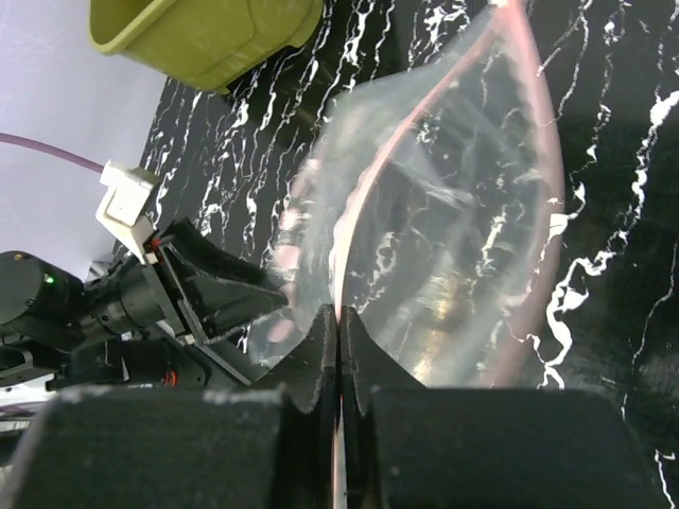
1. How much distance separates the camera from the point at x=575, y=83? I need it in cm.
34.4 cm.
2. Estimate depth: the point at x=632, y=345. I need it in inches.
11.7 in.
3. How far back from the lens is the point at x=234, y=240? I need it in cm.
56.0 cm.
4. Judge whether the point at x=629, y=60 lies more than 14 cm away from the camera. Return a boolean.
True
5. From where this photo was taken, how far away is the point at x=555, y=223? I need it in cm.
33.9 cm.
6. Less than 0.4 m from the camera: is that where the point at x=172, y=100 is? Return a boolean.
False
